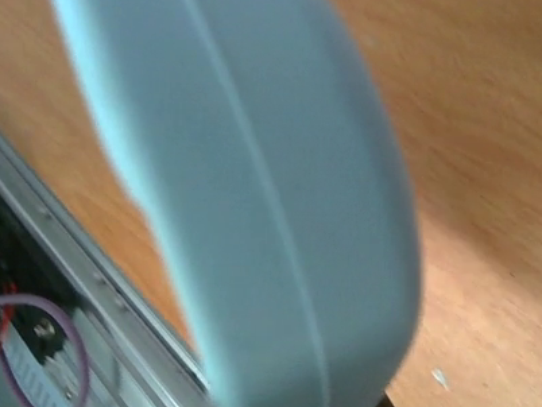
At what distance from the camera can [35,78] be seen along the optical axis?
41.1 centimetres

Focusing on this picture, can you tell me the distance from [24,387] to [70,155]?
200mm

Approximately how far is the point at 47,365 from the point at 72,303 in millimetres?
67

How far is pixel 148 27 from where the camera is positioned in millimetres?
73

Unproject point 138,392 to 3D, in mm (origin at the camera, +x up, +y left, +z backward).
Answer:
(-124, 86, -351)

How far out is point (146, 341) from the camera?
1.132 feet

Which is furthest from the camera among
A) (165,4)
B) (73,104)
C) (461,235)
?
(73,104)

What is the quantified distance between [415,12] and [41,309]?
1.093 feet

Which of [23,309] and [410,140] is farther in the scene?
[23,309]

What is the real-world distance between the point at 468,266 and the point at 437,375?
0.050 meters

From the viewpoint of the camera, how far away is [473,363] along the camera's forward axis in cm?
20.8

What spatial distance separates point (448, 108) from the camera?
20.8 cm

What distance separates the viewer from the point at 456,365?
0.698 ft

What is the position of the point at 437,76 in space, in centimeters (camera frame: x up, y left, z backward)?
(5.1, -6.7, -21.0)

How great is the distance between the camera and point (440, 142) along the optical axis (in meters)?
0.211

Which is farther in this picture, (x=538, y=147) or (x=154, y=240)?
(x=154, y=240)

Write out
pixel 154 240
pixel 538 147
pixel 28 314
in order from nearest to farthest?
pixel 538 147 < pixel 154 240 < pixel 28 314

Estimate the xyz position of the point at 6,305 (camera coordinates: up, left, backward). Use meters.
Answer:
(-0.077, 0.200, -0.416)

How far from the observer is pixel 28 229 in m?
0.420

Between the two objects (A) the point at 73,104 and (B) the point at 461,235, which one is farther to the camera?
(A) the point at 73,104

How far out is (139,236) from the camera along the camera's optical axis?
1.124 feet

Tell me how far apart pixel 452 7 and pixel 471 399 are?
158 millimetres

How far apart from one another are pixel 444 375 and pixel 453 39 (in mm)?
138
